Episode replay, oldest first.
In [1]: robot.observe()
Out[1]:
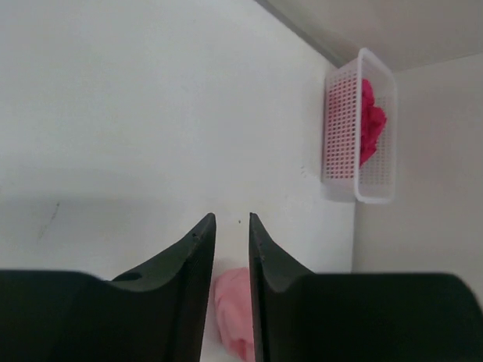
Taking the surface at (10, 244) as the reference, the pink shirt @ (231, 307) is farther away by 15.8 cm.
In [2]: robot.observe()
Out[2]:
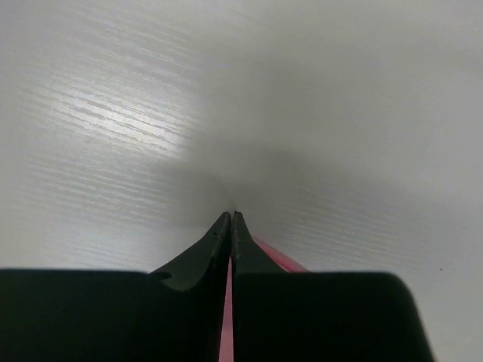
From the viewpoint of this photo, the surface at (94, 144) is 13.6 cm away.
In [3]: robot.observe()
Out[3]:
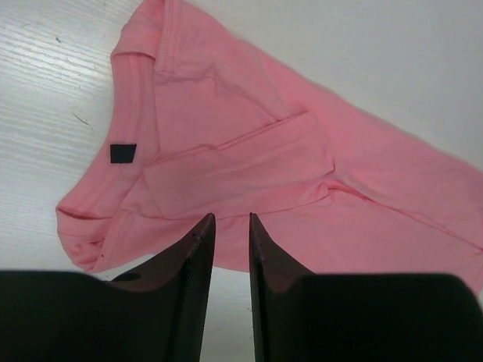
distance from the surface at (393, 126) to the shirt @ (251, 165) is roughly 18.1 cm
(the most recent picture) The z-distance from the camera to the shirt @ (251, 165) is 29.9 cm.
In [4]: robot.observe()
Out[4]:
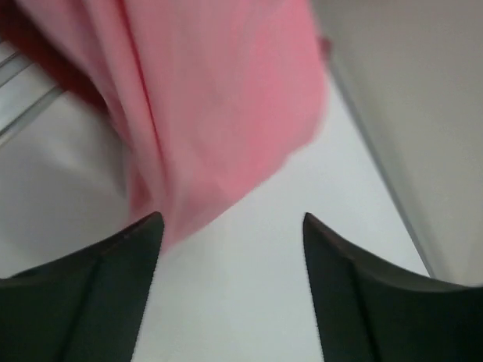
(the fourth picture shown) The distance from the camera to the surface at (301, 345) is 39.5 cm.
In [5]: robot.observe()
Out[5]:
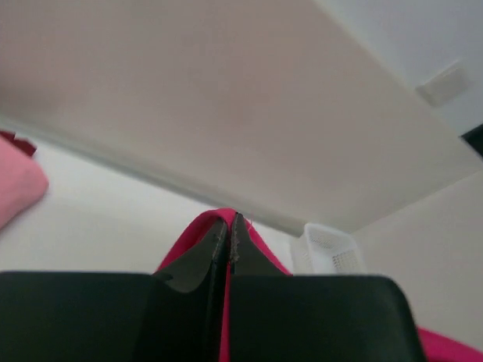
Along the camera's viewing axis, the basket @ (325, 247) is 106.2 cm out.
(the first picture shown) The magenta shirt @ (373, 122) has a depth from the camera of 81.7 cm.
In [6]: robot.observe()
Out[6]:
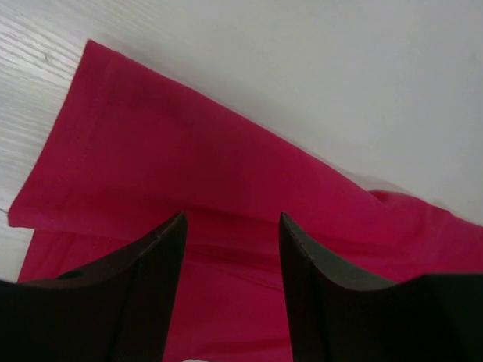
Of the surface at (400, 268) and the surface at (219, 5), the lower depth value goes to the surface at (219, 5).
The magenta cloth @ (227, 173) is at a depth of 20.8 cm.
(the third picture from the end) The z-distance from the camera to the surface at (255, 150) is 24.4 cm.
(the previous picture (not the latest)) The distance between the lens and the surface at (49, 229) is 57.3 cm.
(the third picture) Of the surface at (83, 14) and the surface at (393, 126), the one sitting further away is the surface at (393, 126).
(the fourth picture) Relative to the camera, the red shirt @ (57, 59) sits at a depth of 20.8 cm.
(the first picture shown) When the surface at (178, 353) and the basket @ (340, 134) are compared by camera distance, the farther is the basket @ (340, 134).
